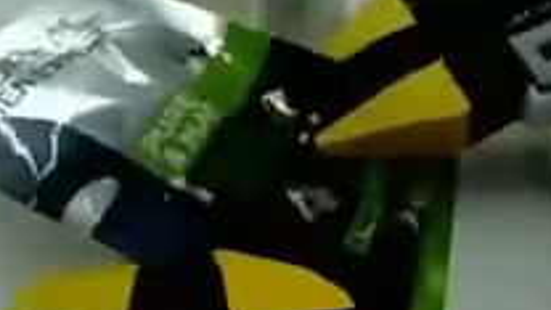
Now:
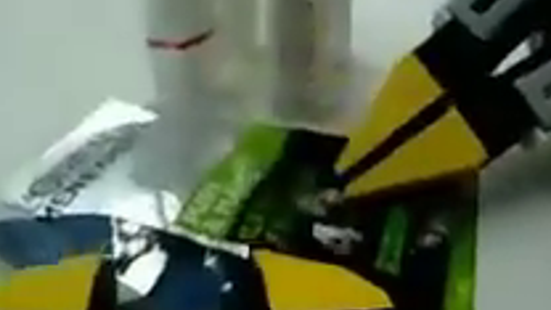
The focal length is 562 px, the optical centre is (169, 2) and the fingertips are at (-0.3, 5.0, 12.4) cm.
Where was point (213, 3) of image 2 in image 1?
out of view
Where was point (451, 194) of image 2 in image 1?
[431, 167]
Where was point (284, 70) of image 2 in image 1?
[274, 16]
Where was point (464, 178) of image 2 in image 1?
[446, 148]
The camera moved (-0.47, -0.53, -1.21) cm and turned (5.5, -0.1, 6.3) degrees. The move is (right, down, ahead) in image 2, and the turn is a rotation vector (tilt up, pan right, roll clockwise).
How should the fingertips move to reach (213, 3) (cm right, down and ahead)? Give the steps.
In image 1: out of view, so can't triangulate
Estimated depth ≈ 25.6 cm
Right of the camera = (x − centre x) × depth ÷ focal length = (213 − 169) × 25.6 ÷ 562 = 2.0 cm
Down from the camera = (y − centre y) × depth ÷ focal length = (3 − 2) × 25.6 ÷ 562 = 0.0 cm
From the fingertips = (right, down, depth) − fingertips = (2.0, 0.0, 25.6) − (-0.3, 5.0, 12.4) = (2.3, -5.0, 13.2) cm
Is that point where the fingertips would close? no
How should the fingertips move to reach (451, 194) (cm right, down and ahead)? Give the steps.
In image 1: (431, 167)
Lens distortion: too large to triangulate
Estimated depth ≈ 16.6 cm
Right of the camera ≈ 9.6 cm
Down from the camera ≈ 6.6 cm
From the fingertips = (right, down, depth) − fingertips = (9.6, 6.6, 16.6) − (-0.3, 5.0, 12.4) = (9.9, 1.6, 4.2) cm
Is that point where the fingertips would close? no
